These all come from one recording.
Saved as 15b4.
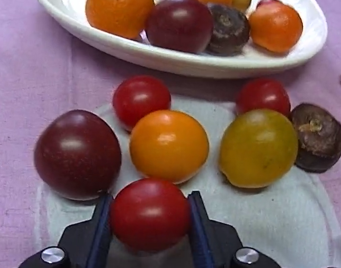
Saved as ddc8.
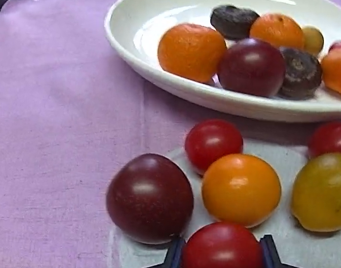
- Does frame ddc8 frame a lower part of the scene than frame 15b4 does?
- No
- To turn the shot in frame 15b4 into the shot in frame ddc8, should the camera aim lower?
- No
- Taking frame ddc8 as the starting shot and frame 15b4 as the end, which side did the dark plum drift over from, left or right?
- Right
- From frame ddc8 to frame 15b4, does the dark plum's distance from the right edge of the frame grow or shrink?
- Grow
